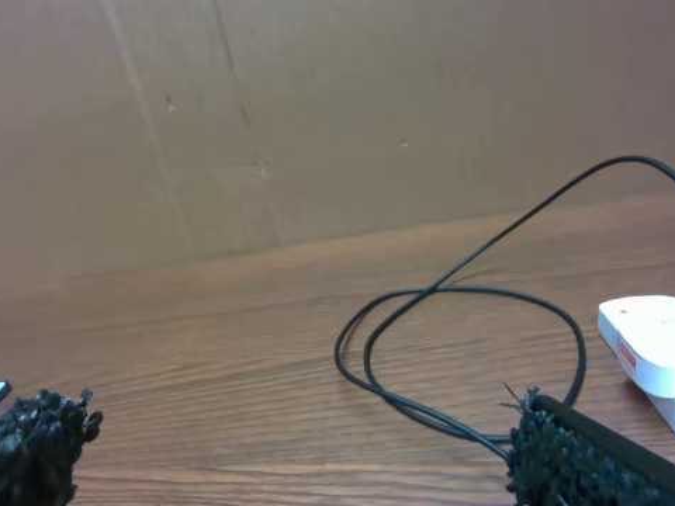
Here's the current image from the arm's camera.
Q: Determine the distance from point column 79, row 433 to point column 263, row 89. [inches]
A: The distance of point column 79, row 433 from point column 263, row 89 is about 21.4 inches.
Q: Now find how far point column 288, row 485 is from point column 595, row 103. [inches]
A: Between point column 595, row 103 and point column 288, row 485, the distance is 21.0 inches.
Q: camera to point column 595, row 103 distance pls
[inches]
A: In camera coordinates, point column 595, row 103 has a depth of 21.8 inches.
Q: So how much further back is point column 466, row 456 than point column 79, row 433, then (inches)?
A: The depth of point column 466, row 456 exceeds that of point column 79, row 433 by 8.2 inches.
